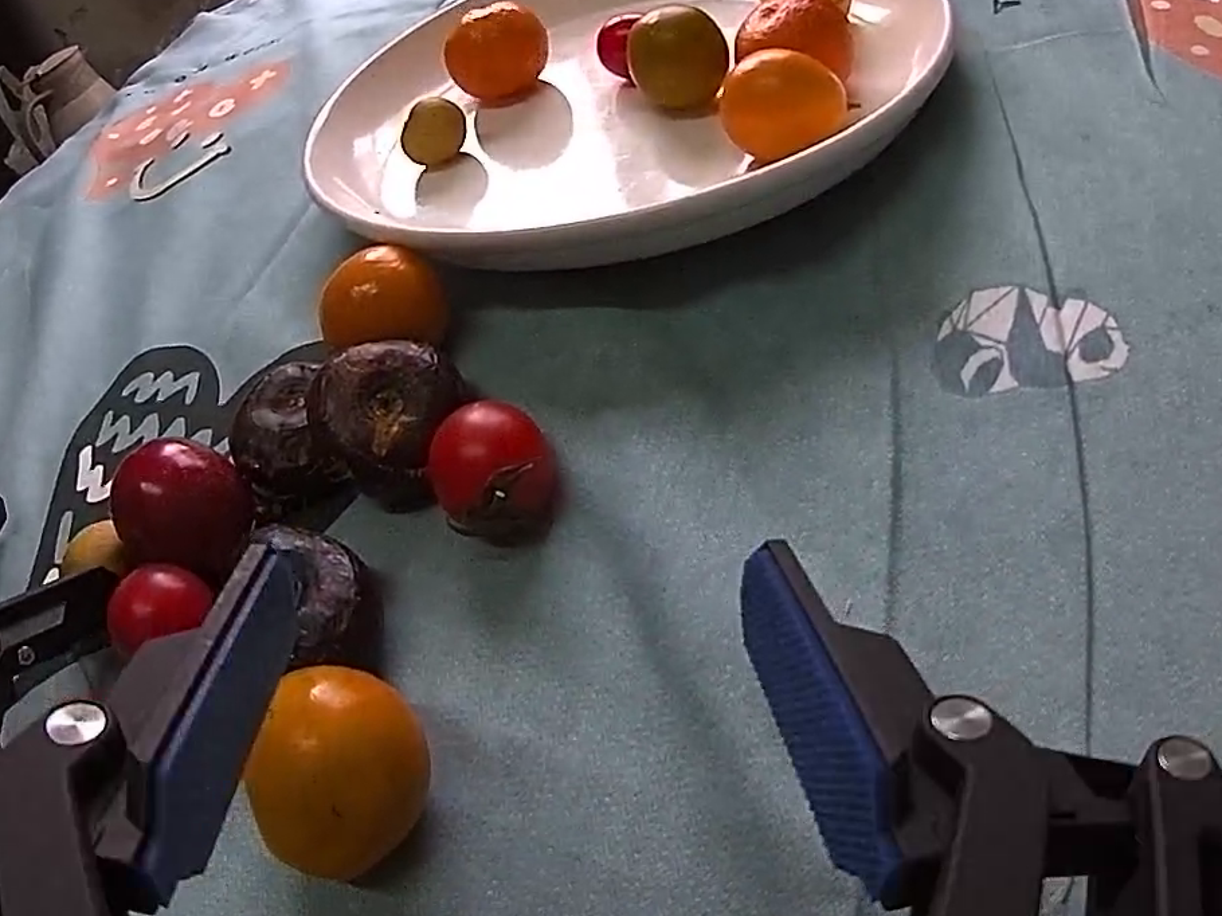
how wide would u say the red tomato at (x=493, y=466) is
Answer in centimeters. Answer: 3.1 centimetres or so.
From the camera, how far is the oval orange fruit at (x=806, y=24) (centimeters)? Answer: That's 25.2 centimetres.
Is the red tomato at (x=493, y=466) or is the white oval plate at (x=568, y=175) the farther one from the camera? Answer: Probably the white oval plate.
